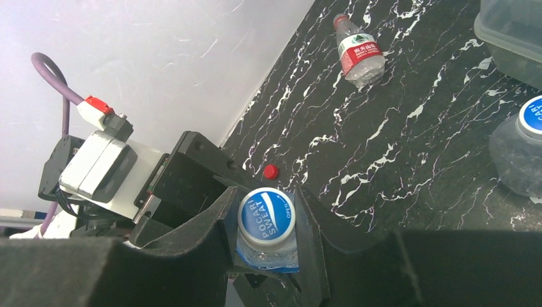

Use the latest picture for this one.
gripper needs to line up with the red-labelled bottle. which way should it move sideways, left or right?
Right.
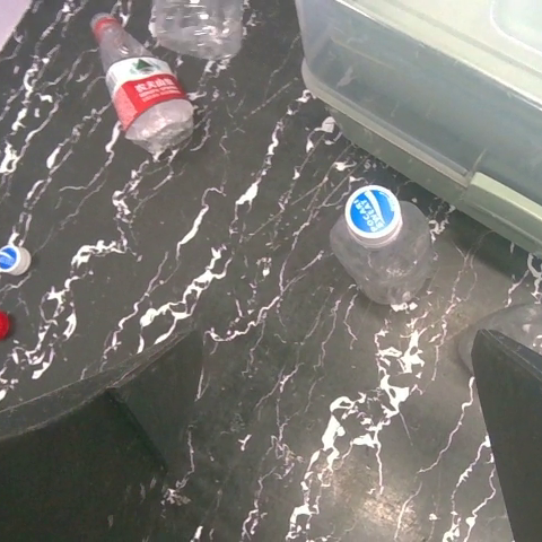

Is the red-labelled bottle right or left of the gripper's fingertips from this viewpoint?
Left.
